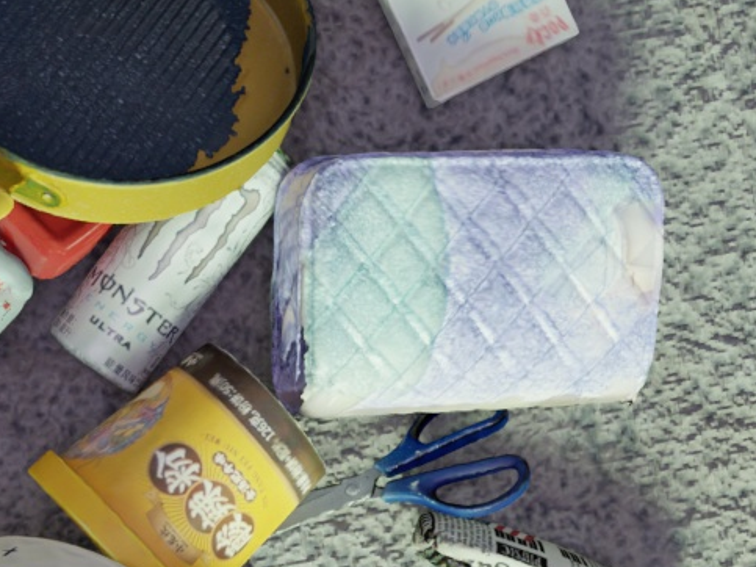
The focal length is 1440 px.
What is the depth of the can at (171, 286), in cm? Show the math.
Opposite edges: (276, 151), (102, 377)
Real size ≈ 14.8 cm
Size in pixels = √((276 - 102)² + (377 - 151)²) = 285 px
Depth = focal length × real size / size in pixels = 1440 × 14.8 / 285 = 74.8 cm
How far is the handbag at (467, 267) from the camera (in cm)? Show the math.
Opposite edges: (271, 282), (660, 282)
Real size ≈ 19.9 cm
Size in pixels = 660 - 271 = 389 px
Depth = focal length × real size / size in pixels = 1440 × 19.9 / 389 = 73.7 cm
